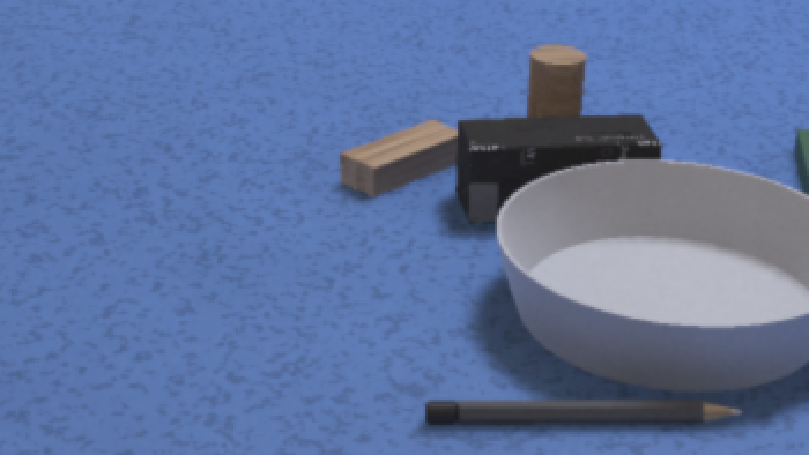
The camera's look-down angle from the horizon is 26 degrees.
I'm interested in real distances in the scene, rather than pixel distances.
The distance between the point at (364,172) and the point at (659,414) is 19.3 centimetres.
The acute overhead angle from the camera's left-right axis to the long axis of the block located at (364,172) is 45 degrees.
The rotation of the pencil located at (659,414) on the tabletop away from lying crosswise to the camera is 1 degree.
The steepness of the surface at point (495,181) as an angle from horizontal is 90 degrees.
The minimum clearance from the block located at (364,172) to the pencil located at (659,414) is 15.9 centimetres.
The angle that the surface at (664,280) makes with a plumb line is 90 degrees.
